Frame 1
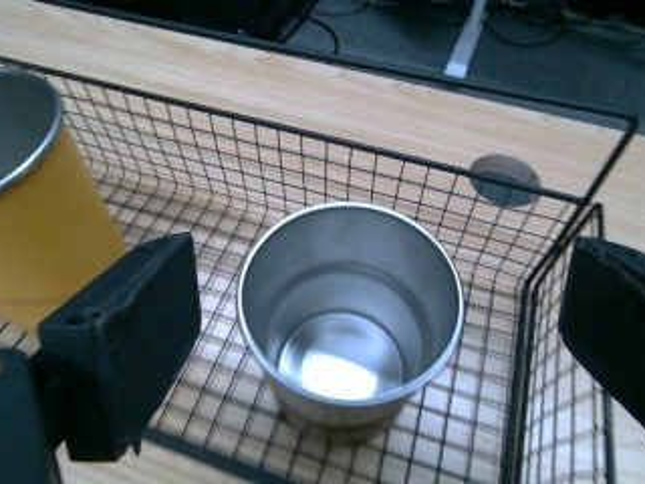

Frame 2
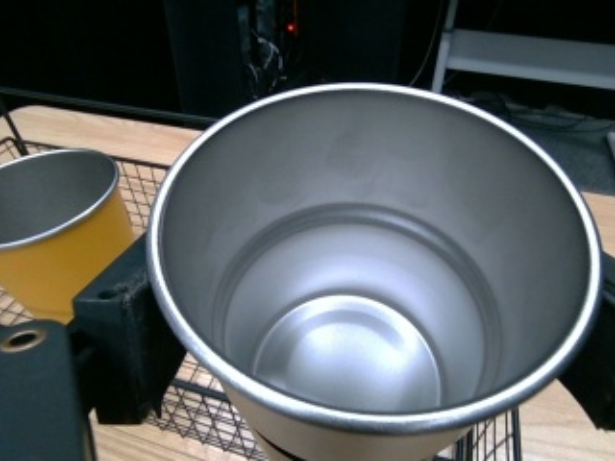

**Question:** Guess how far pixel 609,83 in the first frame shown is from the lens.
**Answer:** Approximately 142.5 centimetres

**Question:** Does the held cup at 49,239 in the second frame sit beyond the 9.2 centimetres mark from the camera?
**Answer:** Yes

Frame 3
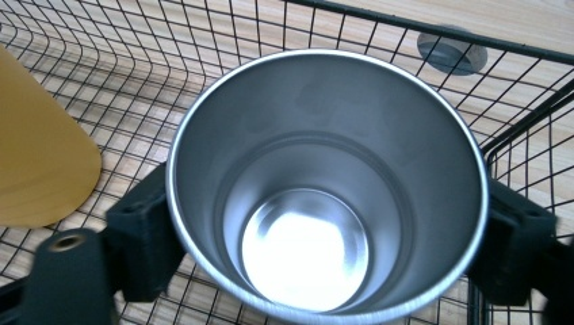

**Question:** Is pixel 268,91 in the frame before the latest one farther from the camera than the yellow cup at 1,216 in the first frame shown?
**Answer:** Yes

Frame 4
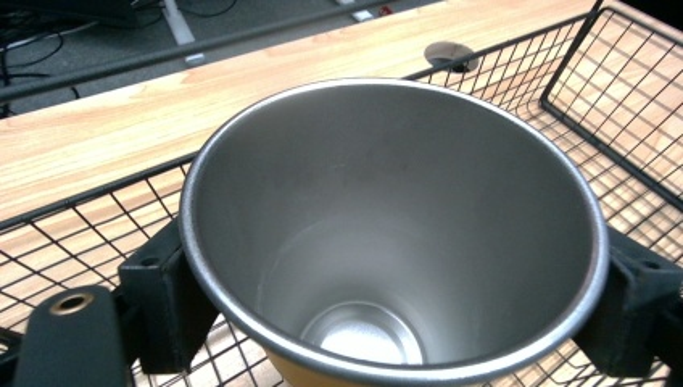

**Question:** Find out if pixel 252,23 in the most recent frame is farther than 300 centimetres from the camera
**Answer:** No

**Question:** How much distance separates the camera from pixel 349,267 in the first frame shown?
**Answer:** Approximately 20.5 centimetres

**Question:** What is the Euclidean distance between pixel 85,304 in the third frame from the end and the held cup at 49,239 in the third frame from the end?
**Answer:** Approximately 15.4 centimetres

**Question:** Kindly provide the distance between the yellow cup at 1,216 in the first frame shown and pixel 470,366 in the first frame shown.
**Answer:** Approximately 20.9 centimetres

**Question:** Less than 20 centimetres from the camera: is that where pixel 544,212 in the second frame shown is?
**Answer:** Yes

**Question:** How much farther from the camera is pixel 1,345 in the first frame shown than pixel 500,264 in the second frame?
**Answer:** 14.5 centimetres

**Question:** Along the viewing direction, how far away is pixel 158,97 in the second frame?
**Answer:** Approximately 155.8 centimetres

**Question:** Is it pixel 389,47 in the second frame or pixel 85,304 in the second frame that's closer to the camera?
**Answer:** Pixel 85,304 in the second frame

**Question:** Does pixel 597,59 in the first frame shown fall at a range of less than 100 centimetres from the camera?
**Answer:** No

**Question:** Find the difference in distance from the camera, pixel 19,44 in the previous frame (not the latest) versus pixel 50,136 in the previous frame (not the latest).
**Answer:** Approximately 8.3 centimetres

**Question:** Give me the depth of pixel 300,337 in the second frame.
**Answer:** Approximately 11.7 centimetres

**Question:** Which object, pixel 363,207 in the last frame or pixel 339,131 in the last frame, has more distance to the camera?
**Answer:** Pixel 363,207 in the last frame

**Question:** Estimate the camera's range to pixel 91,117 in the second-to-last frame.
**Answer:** Approximately 18.1 centimetres

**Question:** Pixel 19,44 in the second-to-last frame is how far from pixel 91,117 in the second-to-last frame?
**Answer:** Approximately 9.1 centimetres

